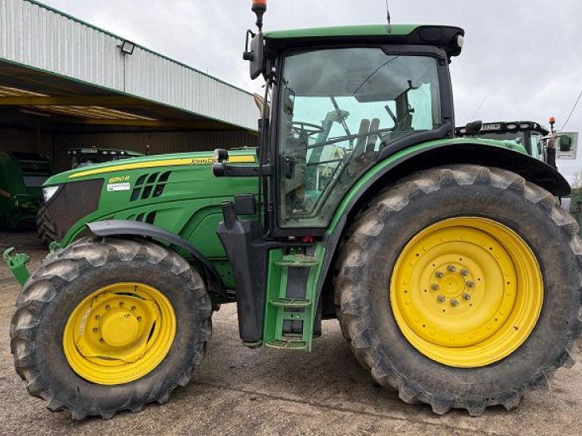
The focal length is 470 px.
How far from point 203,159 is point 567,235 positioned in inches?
95.2

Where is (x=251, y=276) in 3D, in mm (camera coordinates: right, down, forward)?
(-249, 363, 2921)

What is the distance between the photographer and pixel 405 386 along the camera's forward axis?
267 cm

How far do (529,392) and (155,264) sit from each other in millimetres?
2456

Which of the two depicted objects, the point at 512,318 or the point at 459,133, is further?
the point at 459,133

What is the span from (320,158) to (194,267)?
3.75ft

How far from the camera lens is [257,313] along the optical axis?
290 centimetres

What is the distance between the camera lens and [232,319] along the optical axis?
4.79 meters

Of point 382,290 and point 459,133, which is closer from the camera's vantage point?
point 382,290

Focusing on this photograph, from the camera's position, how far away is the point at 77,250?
276 centimetres

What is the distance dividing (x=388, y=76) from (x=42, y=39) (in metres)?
7.75

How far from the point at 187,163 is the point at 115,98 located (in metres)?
9.83

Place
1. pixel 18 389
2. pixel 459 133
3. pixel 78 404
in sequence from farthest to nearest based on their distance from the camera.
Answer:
1. pixel 459 133
2. pixel 18 389
3. pixel 78 404

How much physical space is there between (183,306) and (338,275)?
3.14ft

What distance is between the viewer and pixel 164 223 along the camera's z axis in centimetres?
338

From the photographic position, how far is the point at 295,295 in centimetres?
287

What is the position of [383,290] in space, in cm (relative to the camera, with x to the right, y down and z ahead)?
(53, 42, 268)

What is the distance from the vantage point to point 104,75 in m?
10.0

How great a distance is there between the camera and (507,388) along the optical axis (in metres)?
2.70

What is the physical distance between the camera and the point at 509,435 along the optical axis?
249cm

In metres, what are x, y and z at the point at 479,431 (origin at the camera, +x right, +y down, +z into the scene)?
(1.02, 1.16, 2.52)

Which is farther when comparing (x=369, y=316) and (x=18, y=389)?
(x=18, y=389)

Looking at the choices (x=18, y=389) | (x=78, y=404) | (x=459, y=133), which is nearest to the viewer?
(x=78, y=404)
